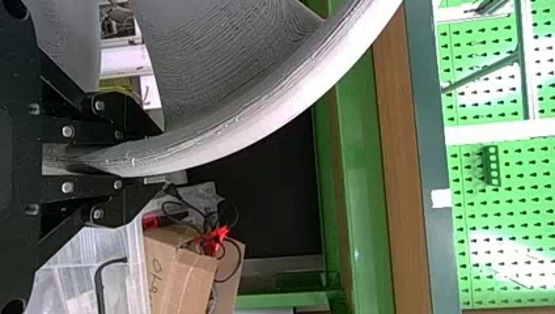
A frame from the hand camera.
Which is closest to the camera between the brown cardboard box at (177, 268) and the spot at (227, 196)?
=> That would be the brown cardboard box at (177, 268).
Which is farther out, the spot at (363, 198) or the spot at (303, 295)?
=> My answer is the spot at (303, 295).
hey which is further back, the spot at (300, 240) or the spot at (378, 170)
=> The spot at (300, 240) is further away.
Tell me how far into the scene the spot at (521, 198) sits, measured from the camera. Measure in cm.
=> Approximately 112.5 centimeters.
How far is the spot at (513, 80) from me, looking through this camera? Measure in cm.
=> 112.5 centimeters.
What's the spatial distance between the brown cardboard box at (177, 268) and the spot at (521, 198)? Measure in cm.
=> I get 130.5 centimeters.
